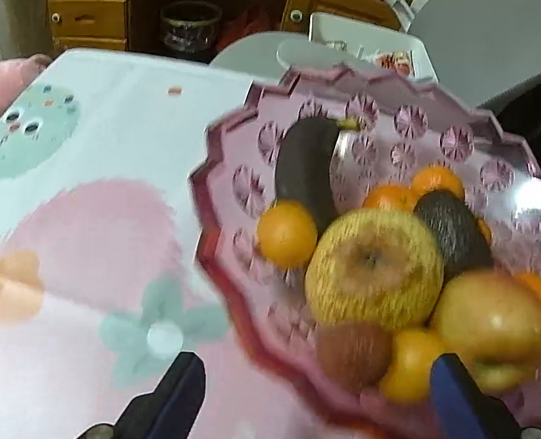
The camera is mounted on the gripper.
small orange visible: Yes.
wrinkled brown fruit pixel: x=354, y=351
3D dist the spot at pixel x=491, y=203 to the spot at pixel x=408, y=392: 19cm.
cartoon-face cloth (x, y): Not in the image.
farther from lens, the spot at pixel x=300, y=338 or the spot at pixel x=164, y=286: The spot at pixel x=164, y=286.
